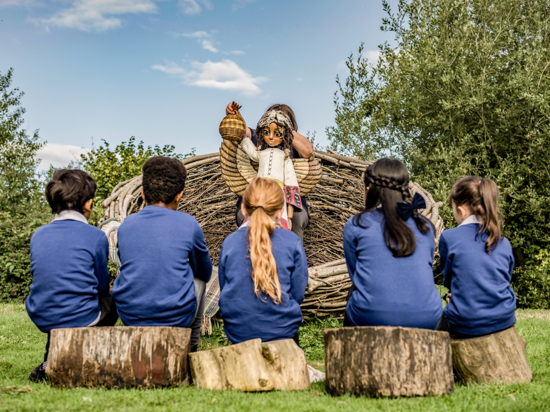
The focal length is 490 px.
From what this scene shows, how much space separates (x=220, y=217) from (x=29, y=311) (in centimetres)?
334

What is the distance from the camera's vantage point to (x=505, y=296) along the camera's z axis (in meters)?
2.53

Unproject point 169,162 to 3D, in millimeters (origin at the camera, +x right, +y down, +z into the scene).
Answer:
(-567, -234, 2625)

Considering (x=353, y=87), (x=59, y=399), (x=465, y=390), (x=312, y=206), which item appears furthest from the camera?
(x=353, y=87)

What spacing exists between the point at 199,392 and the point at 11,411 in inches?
29.5

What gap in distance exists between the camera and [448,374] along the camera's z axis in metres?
2.26

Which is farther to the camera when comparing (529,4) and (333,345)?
(529,4)

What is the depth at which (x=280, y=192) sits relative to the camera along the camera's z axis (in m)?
2.58

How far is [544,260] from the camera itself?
6.35m

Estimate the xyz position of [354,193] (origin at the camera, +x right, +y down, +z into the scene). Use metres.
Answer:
(0.94, -0.15, 5.77)

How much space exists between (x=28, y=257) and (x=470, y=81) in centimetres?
615

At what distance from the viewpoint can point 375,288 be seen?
228 centimetres

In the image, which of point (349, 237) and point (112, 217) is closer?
point (349, 237)

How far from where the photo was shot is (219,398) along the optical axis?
2099mm

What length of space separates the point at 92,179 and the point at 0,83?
11413 millimetres

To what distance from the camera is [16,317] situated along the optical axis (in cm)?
464

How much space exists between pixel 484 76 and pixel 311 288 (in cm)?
406

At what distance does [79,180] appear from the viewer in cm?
263

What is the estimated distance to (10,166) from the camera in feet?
29.2

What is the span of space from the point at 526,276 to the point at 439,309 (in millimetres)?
5081

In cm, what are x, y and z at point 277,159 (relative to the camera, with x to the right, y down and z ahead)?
(2, -40, 418)

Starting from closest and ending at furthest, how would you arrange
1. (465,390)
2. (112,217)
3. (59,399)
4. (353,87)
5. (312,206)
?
(59,399) < (465,390) < (112,217) < (312,206) < (353,87)

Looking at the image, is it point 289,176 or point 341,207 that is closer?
point 289,176
